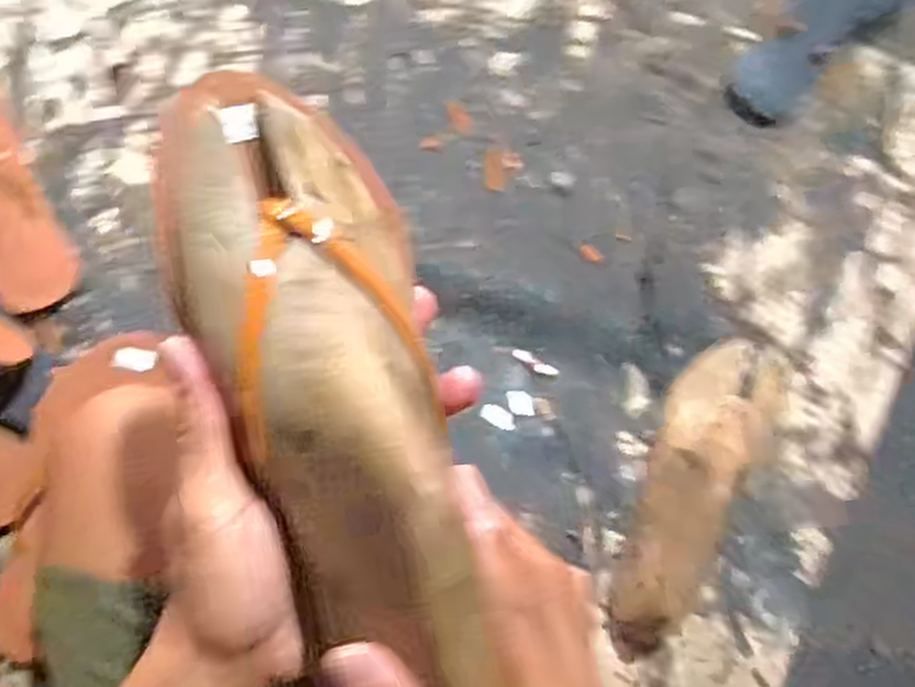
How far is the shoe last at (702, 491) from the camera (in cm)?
65.0
